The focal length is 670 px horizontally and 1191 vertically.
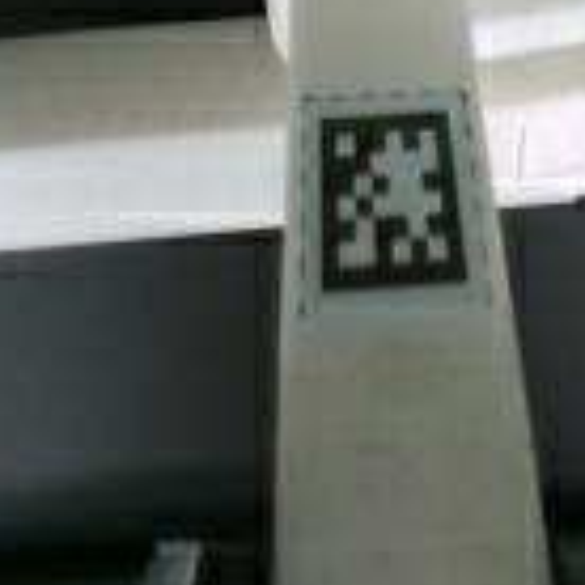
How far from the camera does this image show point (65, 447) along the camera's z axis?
29.8 centimetres

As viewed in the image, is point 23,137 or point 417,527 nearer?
point 417,527

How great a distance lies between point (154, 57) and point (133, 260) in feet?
0.199

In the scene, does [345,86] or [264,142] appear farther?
[264,142]

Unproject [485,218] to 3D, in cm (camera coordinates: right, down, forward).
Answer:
(2.5, -0.5, 8.4)

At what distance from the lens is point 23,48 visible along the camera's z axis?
0.689ft

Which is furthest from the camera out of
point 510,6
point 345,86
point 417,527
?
point 510,6

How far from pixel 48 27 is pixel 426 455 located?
17.1 cm

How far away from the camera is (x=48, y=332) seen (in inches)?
10.58

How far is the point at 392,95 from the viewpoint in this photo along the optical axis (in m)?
0.094

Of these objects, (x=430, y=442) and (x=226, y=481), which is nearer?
(x=430, y=442)

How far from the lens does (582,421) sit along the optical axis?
10.62 inches

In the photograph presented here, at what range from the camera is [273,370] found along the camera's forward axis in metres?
0.269

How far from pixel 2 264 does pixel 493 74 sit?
0.180 meters

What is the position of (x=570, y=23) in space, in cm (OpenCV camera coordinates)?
(7.0, -3.8, 16.1)

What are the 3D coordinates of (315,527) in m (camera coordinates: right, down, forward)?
(0.003, 0.014, 0.071)

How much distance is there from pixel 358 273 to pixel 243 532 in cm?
24.4

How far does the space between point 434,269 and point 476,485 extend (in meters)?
0.017

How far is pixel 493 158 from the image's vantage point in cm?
17.9

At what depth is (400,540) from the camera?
2.76 inches

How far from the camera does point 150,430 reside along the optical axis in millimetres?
290

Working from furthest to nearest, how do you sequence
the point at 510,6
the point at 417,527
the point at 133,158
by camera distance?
the point at 133,158, the point at 510,6, the point at 417,527
